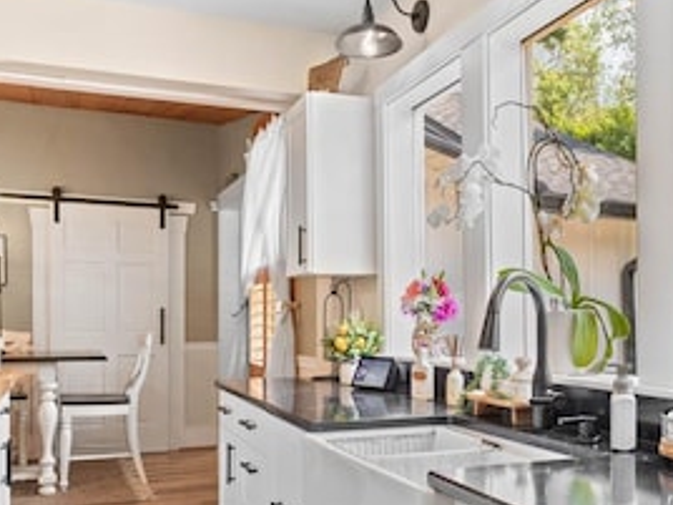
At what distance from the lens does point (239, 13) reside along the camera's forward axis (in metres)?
4.00

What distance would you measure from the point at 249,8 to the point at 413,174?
1.21m

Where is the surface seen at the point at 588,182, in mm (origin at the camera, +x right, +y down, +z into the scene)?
(687, -183, 2047)

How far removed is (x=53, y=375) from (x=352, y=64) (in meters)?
3.05

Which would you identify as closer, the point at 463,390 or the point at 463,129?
the point at 463,390

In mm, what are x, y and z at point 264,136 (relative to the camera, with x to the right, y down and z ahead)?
(-395, -638, 4499)

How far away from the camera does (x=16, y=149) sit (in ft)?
22.3

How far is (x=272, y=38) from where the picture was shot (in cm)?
416

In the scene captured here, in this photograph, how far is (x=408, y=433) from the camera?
2.20m

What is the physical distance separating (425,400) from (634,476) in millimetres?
1351

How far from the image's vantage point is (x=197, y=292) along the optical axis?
7201 millimetres

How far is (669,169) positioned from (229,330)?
5.68 metres

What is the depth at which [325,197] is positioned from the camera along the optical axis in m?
3.57

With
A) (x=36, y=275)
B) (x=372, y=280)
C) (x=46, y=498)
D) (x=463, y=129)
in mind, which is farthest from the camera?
(x=36, y=275)

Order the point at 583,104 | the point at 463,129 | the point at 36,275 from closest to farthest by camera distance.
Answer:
1. the point at 583,104
2. the point at 463,129
3. the point at 36,275

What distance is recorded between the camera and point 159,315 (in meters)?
7.00

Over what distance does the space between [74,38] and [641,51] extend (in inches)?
110

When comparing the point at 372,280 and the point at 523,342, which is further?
the point at 372,280

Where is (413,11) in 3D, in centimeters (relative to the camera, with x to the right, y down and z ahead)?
(34, -100, 335)

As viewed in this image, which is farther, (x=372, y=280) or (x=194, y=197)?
(x=194, y=197)

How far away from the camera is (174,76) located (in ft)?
13.1

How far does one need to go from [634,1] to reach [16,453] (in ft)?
18.1

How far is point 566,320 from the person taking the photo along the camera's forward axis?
2112mm
